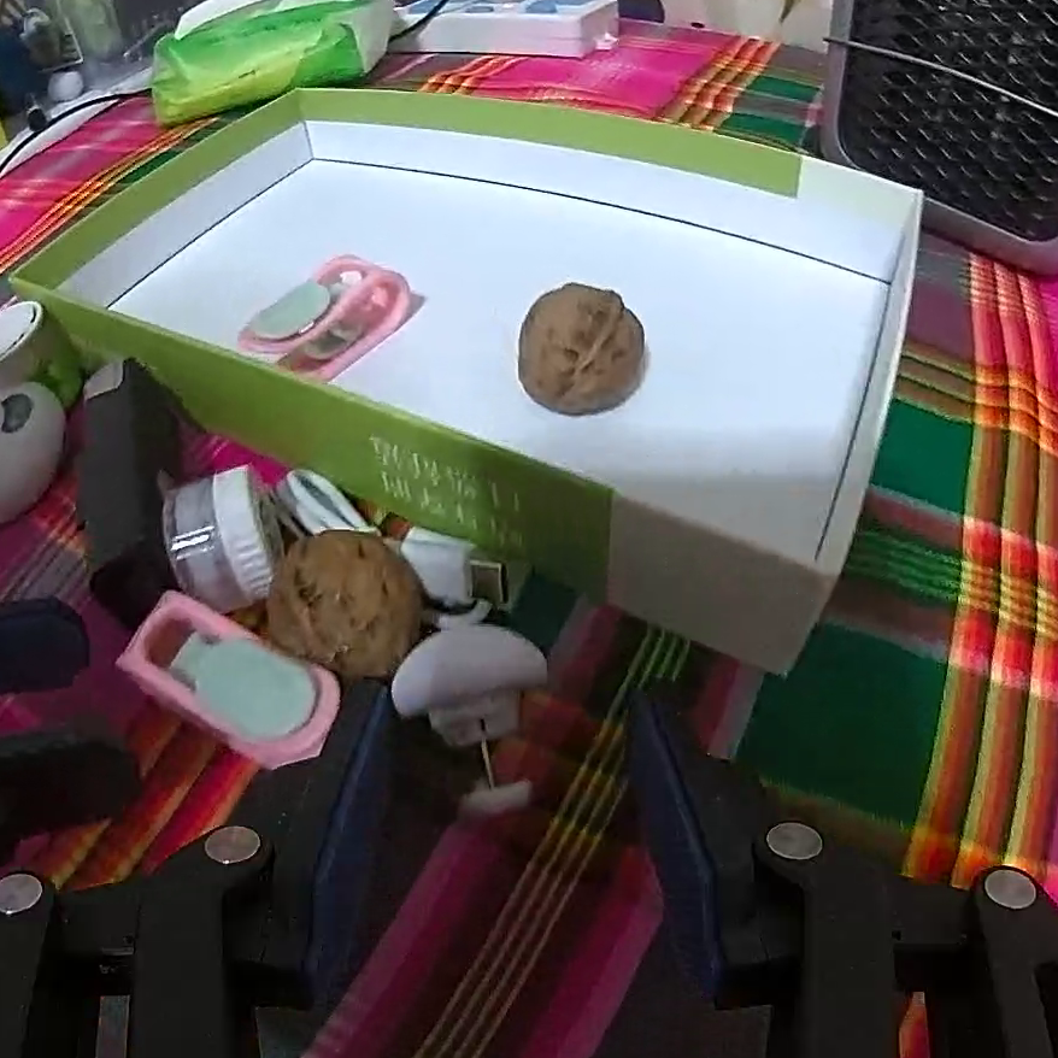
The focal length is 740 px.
Q1. Camera distance of the brown ball seen at <579, 357>, in inches? Round it. Answer in a sentence.
A1. Looking through the camera, the brown ball seen at <579, 357> is about 6 inches away.

Q2. Distance from the white mushroom-shaped plug seen at <464, 677> to the brown ball seen at <579, 357>, in inches? Round it. Answer in a sentence.
A2. The segment joining the brown ball seen at <579, 357> and the white mushroom-shaped plug seen at <464, 677> has a length of 3 inches.

Q3. What gripper opening do I need for the brown ball seen at <579, 357>, in inches? Round it. Answer in a sentence.
A3. From the image, the width of the brown ball seen at <579, 357> is estimated at 1 inch.

Q4. I'd like to know the distance between the pink clip seen at <177, 618> and the green-and-white box seen at <665, 530>. [inches] Round it. Answer in a sentence.
A4. The pink clip seen at <177, 618> and the green-and-white box seen at <665, 530> sit about 3 inches from each other.

Q5. What's the range from the camera to the pink clip seen at <177, 618>, in inches? Round it. Answer in a sentence.
A5. Relative to the camera, the pink clip seen at <177, 618> sits at a depth of 5 inches.

